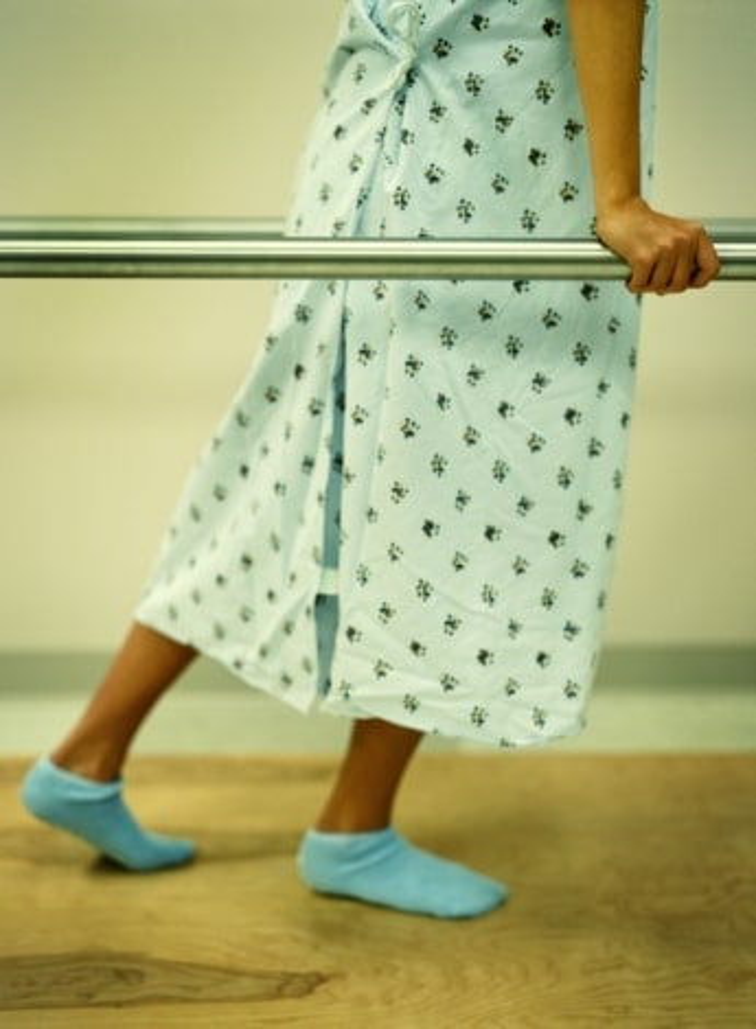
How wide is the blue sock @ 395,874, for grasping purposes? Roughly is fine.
approx. 8 cm

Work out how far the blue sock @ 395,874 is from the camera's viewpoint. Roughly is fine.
approx. 247 cm

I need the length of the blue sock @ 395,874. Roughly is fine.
approx. 24 cm

